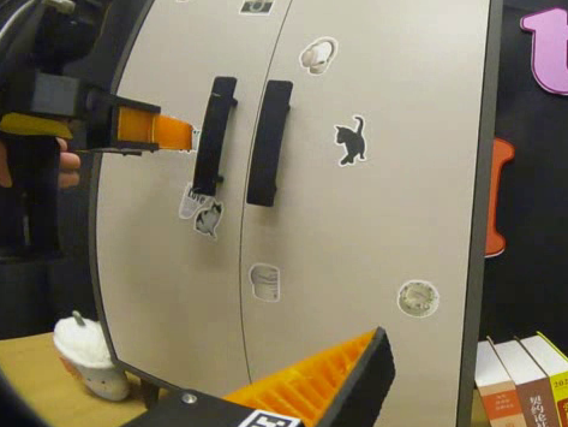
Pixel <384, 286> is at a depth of 404 millimetres.
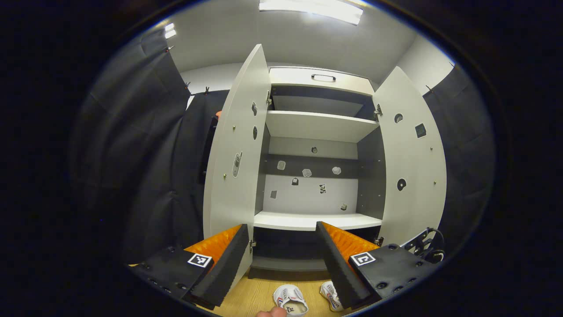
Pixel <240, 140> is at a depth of 269 millimetres.
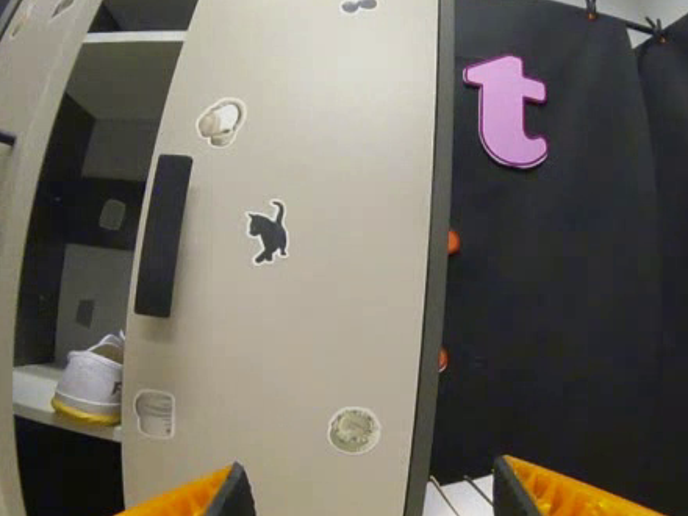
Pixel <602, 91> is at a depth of 988 millimetres.
